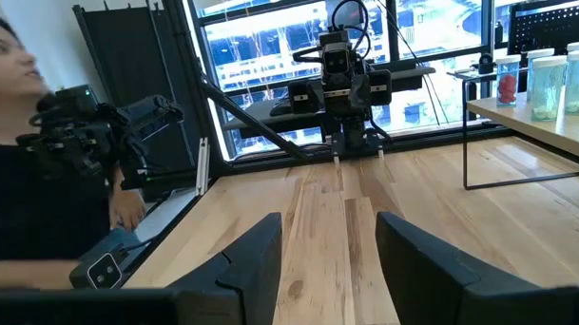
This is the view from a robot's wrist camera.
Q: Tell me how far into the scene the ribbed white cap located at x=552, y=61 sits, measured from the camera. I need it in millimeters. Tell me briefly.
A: That's 305mm.
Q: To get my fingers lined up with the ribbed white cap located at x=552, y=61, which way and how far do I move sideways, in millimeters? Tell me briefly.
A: About 236mm to the right, I think.
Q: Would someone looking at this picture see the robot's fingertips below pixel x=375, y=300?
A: No.
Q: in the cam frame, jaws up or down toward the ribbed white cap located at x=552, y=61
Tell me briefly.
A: Shift up, then it points at the ribbed white cap located at x=552, y=61.
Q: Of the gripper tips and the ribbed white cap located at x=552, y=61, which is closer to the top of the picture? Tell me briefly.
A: The ribbed white cap located at x=552, y=61 is closer to the top edge than the gripper tips.
